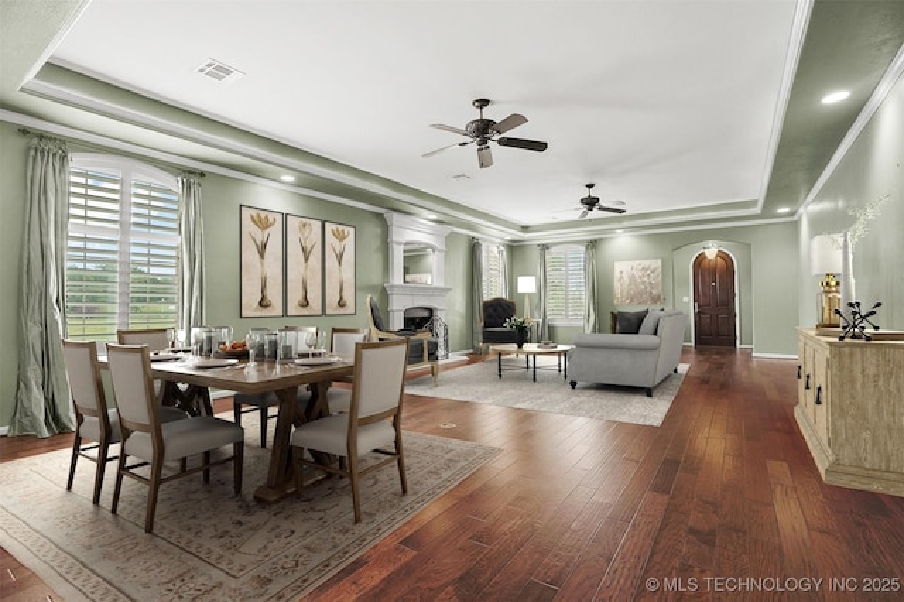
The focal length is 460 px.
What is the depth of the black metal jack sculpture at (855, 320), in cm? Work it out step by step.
Edges: (834, 311), (877, 311)
Real size ≈ 25.5 cm
Apparent size = 877 − 834 = 43 px
Depth = focal length × real size ÷ apparent size = 460 × 25.5 ÷ 43 = 272.8 cm
